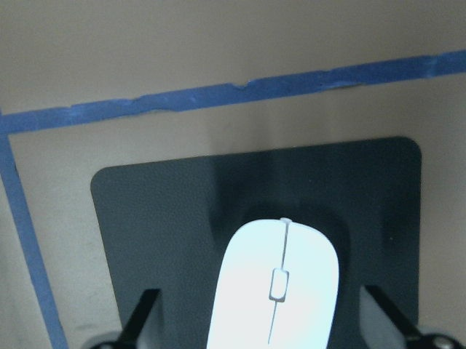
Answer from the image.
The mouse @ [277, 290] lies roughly 0.4 inches from the fingertips.
